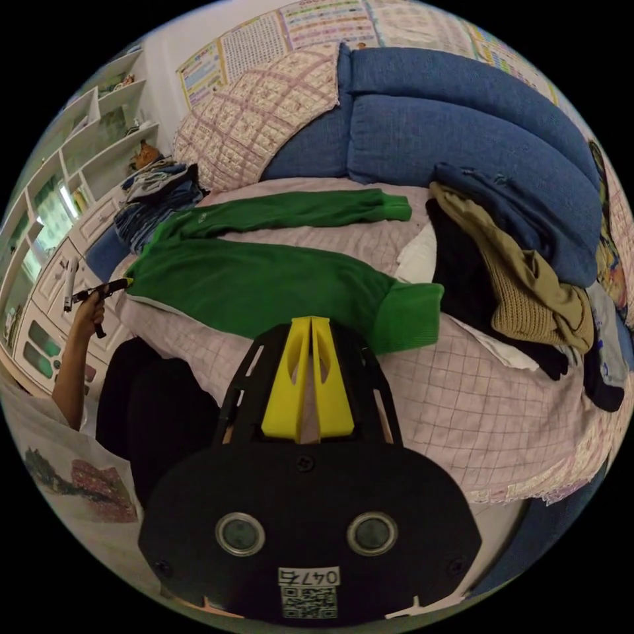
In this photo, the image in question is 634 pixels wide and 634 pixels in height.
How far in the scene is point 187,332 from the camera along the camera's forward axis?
11.28 inches

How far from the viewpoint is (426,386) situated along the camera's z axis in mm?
193

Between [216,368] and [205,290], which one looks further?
[205,290]

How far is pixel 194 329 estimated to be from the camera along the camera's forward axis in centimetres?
28.7

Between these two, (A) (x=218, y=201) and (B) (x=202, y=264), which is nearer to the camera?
(B) (x=202, y=264)

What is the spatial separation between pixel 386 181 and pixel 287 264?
517 mm

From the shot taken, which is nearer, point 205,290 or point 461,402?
point 461,402

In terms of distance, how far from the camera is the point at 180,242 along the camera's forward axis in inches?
18.84

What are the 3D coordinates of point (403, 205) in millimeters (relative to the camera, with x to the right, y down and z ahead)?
(200, -273, 360)

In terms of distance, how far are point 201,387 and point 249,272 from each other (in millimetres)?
225

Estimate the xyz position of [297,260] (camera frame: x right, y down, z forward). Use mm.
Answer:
(-39, -107, 317)

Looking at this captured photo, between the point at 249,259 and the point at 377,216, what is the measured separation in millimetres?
298

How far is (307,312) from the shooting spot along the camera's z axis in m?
0.244

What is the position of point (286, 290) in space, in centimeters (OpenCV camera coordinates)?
(-5.2, -4.6, 28.0)

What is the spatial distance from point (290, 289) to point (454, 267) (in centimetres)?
24.9

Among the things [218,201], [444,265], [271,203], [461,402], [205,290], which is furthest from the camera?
[218,201]

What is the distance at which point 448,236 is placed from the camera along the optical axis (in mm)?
261

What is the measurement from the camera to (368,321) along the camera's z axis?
22.4 centimetres

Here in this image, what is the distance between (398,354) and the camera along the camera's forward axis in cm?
22.0

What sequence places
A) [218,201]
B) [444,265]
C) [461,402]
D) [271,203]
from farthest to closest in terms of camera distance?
1. [218,201]
2. [271,203]
3. [444,265]
4. [461,402]

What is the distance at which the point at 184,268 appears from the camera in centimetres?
38.8

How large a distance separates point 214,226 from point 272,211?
0.175 meters

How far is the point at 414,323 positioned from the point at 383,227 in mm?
272
